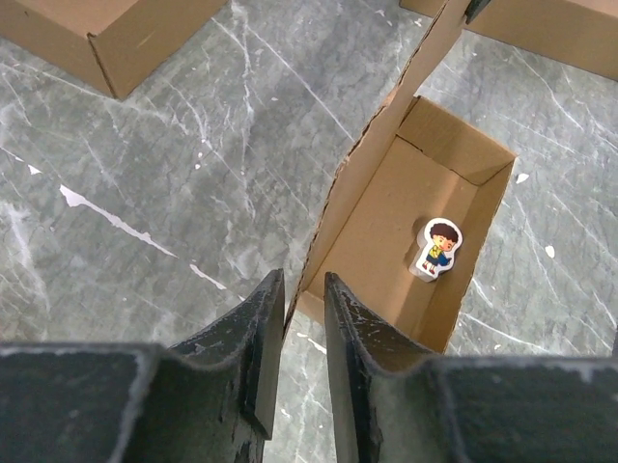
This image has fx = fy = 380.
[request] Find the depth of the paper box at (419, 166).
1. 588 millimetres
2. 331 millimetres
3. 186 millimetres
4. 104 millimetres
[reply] 2
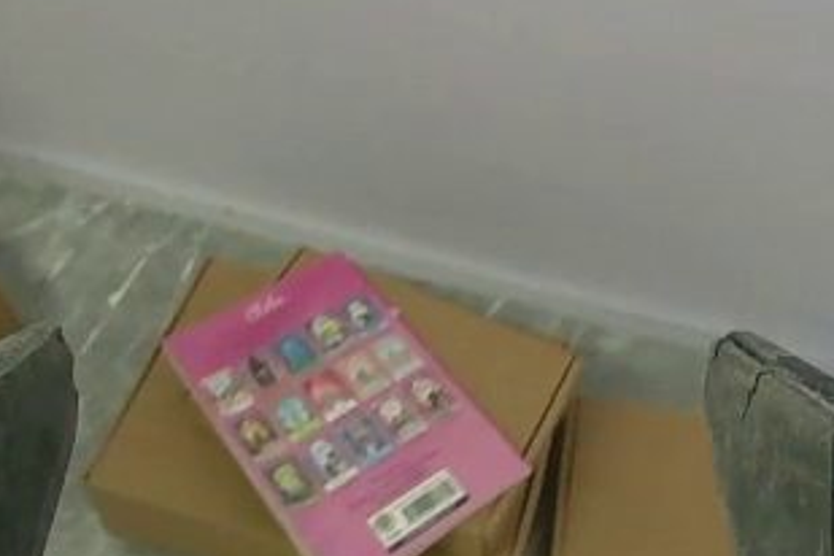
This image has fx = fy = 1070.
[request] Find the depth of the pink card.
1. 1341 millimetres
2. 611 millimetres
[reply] 2
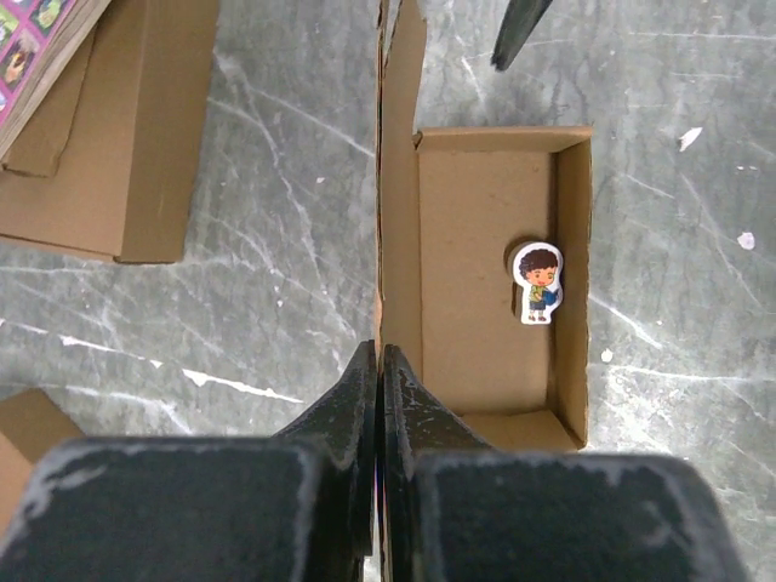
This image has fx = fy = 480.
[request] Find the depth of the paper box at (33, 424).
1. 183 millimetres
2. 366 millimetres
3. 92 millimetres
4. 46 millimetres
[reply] 2
